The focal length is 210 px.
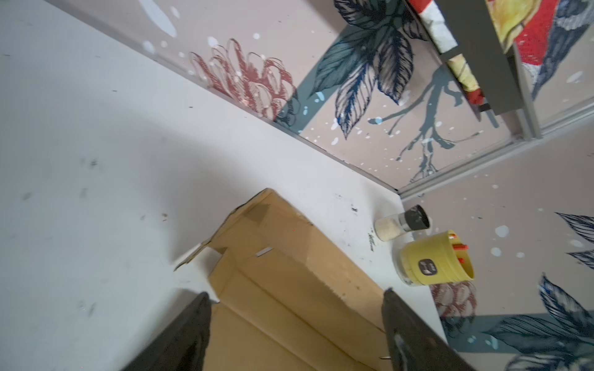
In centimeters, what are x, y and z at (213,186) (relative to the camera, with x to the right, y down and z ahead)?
(-13.5, 0.9, 34.4)

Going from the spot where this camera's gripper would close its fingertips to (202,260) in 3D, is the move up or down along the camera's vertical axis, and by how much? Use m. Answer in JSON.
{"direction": "down", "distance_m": 0.051}

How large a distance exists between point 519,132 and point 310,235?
0.822 metres

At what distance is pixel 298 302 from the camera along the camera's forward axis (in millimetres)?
313

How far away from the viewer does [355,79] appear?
19.24 inches

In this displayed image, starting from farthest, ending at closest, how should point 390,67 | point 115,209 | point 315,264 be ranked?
point 390,67
point 115,209
point 315,264

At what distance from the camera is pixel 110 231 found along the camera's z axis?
0.784 feet

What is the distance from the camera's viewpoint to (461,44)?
27.1cm

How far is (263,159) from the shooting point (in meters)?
0.444

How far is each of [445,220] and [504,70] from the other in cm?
59.0

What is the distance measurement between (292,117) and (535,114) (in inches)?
24.25

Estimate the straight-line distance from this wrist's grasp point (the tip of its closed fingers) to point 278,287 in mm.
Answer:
231

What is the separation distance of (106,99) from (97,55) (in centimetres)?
7.6

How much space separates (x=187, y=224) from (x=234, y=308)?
12.7 centimetres

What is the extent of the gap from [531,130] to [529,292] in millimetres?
412

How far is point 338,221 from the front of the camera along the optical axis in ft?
1.704

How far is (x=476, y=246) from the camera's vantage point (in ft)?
2.192

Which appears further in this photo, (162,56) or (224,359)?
(162,56)

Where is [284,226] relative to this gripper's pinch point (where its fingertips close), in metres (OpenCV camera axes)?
(-0.010, -0.009, 0.114)

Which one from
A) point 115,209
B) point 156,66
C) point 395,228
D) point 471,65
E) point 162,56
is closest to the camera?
point 115,209

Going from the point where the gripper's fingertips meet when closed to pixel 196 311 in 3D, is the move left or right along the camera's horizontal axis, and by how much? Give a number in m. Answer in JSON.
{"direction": "left", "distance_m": 0.038}

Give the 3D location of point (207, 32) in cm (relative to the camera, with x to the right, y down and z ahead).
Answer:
(-16.4, -25.7, 38.7)

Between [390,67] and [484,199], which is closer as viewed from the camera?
[390,67]

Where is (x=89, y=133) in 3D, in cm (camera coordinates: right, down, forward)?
(-26.3, -5.7, 26.6)

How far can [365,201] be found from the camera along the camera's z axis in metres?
0.647

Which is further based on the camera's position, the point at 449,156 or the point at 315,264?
the point at 449,156

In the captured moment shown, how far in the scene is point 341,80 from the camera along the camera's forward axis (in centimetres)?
48.8
